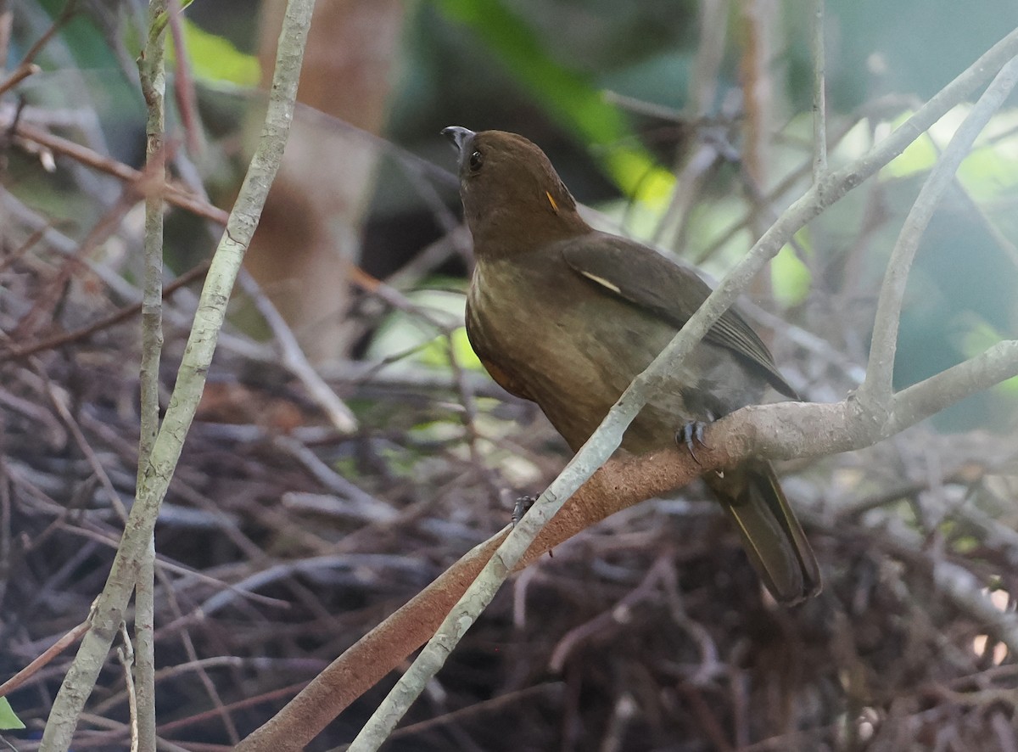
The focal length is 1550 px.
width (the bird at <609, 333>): 71 mm.
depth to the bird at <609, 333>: 527 mm.
